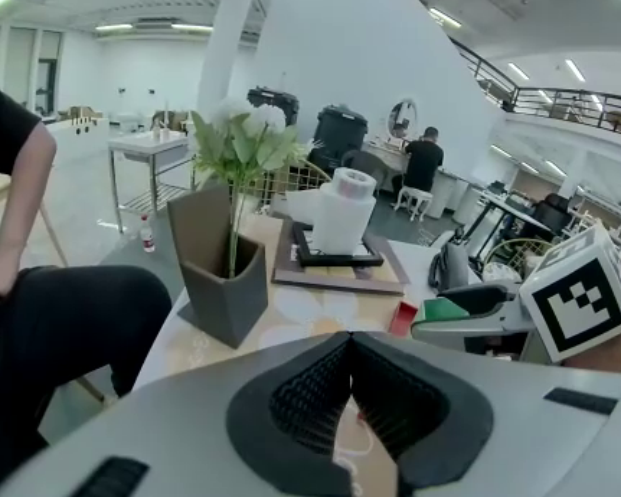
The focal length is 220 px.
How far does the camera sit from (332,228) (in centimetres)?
34.4

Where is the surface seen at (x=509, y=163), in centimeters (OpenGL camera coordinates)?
(461.1, 195.3, -356.5)

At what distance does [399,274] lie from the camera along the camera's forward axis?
0.374 m

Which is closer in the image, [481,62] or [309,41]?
[309,41]

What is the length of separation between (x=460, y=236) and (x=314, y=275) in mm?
1623

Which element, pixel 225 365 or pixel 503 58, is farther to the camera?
pixel 503 58

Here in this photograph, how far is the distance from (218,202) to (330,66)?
117.61 inches

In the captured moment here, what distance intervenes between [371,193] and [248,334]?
26.6cm

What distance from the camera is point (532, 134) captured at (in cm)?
280.2

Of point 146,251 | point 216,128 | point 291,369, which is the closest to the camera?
point 291,369

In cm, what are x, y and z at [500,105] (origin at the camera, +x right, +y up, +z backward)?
(444.1, 339.9, -330.9)

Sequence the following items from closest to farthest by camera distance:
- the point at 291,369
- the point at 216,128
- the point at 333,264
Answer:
the point at 291,369
the point at 216,128
the point at 333,264

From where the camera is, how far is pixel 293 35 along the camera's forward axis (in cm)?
196.6

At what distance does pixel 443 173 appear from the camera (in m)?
2.620

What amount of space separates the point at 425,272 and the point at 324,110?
226.9 centimetres

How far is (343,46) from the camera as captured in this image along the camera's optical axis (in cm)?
205.7

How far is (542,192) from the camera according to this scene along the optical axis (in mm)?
3102

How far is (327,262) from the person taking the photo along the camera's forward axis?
35.1cm

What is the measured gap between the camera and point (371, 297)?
0.357 m

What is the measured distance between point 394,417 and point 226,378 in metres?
0.067

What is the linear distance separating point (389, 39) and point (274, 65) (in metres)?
1.577

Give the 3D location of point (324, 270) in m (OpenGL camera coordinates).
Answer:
(0.022, -0.035, -0.347)

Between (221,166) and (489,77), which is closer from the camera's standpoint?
(221,166)
